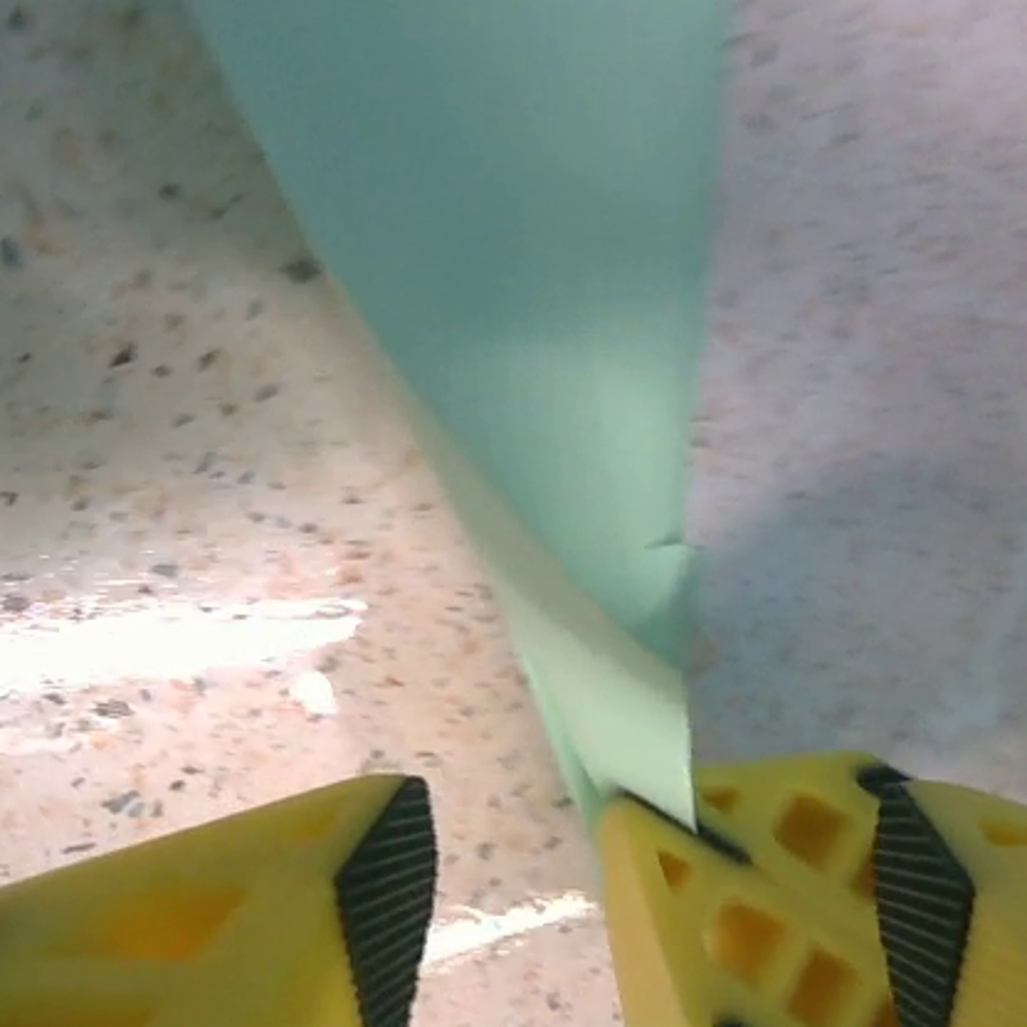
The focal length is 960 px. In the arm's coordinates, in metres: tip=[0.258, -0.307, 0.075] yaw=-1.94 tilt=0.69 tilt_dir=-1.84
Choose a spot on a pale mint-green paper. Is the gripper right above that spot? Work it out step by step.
Pale mint-green paper: at (470, 65)
Spot straight below the gripper: (374, 569)
Gap right in the image ≈ 0.020 m
Gap up in the image ≈ 0.068 m
Image right, in the arm's axes = (cos(yaw), sin(yaw)) = (cos(-1.94), sin(-1.94)) = (-0.361, -0.933)
Image up, in the arm's axes = (-sin(yaw), cos(yaw)) = (0.933, -0.361)
Move = gap right × image right + gap up × image up = 0.020 × (-0.361, -0.933) + 0.068 × (0.933, -0.361) = (0.056, -0.043) m
Goal = tip + move = (0.258, -0.307) + (0.056, -0.043) = (0.314, -0.350) m
Distance to move = √(0.056² + (-0.043)²) = 0.071 m
Lined up (within 0.02 m)? 0.071 ≥ 0.02, so no
